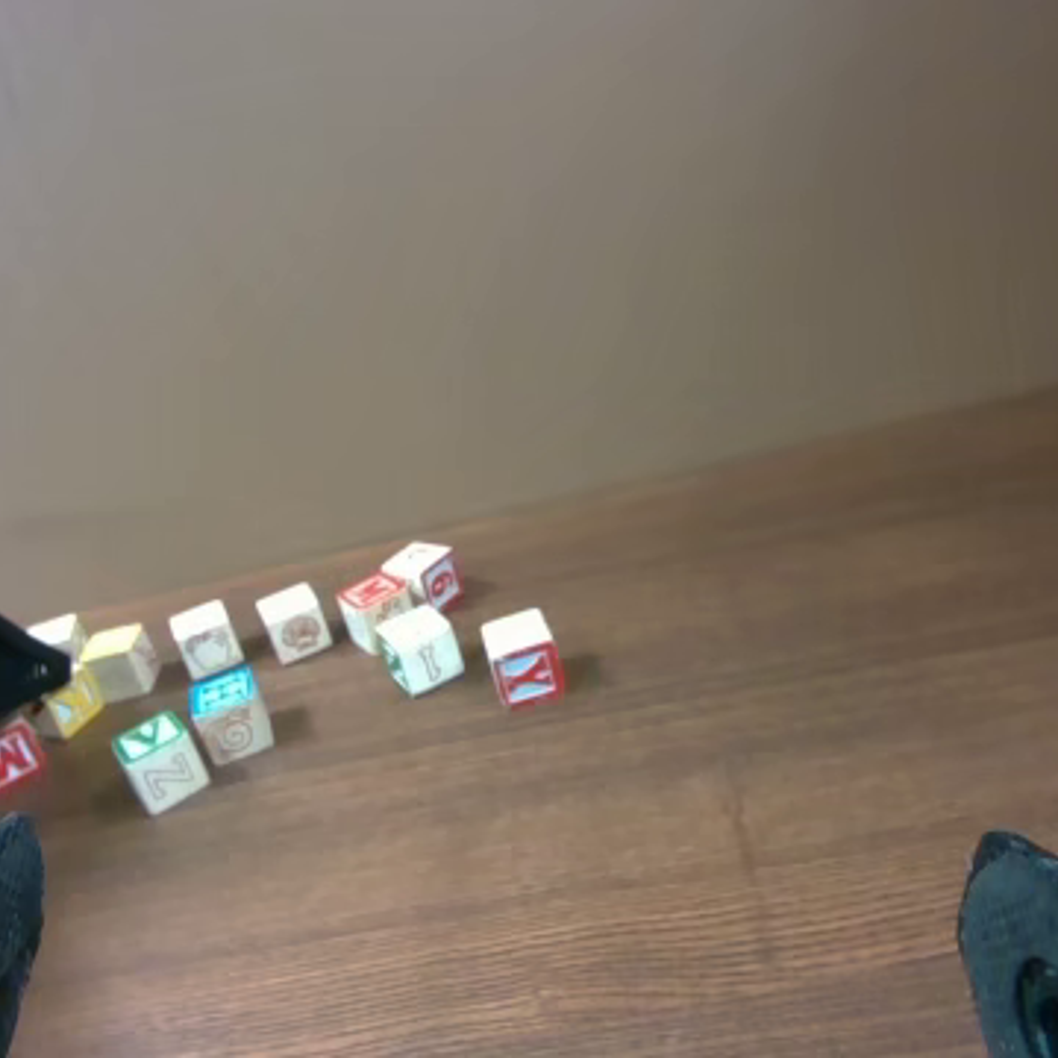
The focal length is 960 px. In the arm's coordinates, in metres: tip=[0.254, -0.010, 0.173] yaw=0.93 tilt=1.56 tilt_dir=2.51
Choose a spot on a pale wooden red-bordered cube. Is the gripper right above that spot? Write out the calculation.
Pale wooden red-bordered cube: pixel (521, 648)
Going straight down, the gripper lands: below the image
Error right in the image ~ -0.031 m
Error up in the image ~ 0.296 m
Image right, in the arm's axes = (cos(yaw), sin(yaw)) = (cos(0.93), sin(0.93)) = (0.598, 0.802)
Image up, in the arm's axes = (-sin(yaw), cos(yaw)) = (-0.802, 0.598)
Move = error right * image right + error up * image up = -0.031 * (0.598, 0.802) + 0.296 * (-0.802, 0.598) = (-0.256, 0.152) m
New position = tip + move = (0.254, -0.010) + (-0.256, 0.152) = (-0.002, 0.142) m
Distance to move = sqrt((-0.256)**2 + 0.152**2) = 0.298 m
Lined up (within 0.02 m)? 0.298 >= 0.02, so no
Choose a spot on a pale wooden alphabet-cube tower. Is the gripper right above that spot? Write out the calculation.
Pale wooden alphabet-cube tower: pixel (415, 636)
Going straight down, the gripper lands: below the image
Error right in the image ~ -0.084 m
Error up in the image ~ 0.324 m
Image right, in the arm's axes = (cos(yaw), sin(yaw)) = (cos(0.93), sin(0.93)) = (0.598, 0.802)
Image up, in the arm's axes = (-sin(yaw), cos(yaw)) = (-0.802, 0.598)
Move = error right * image right + error up * image up = -0.084 * (0.598, 0.802) + 0.324 * (-0.802, 0.598) = (-0.310, 0.126) m
New position = tip + move = (0.254, -0.010) + (-0.310, 0.126) = (-0.056, 0.116) m
Distance to move = sqrt((-0.310)**2 + 0.126**2) = 0.335 m
Lined up (within 0.02 m)? 0.335 >= 0.02, so no
